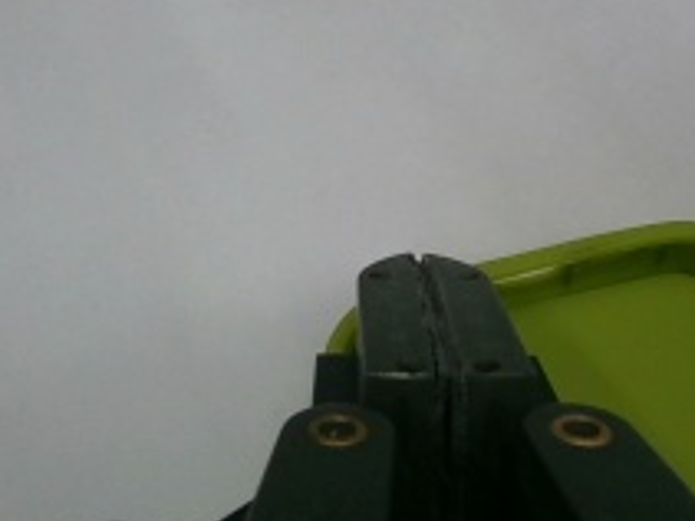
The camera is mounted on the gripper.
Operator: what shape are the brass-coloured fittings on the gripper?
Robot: round, like rings
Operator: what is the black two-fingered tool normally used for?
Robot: it's used for gripping and picking up objects.
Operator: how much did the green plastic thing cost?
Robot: i can't tell its price from a photo.
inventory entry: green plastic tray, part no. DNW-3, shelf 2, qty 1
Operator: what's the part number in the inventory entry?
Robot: DNW-3
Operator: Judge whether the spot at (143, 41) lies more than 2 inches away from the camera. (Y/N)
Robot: Y
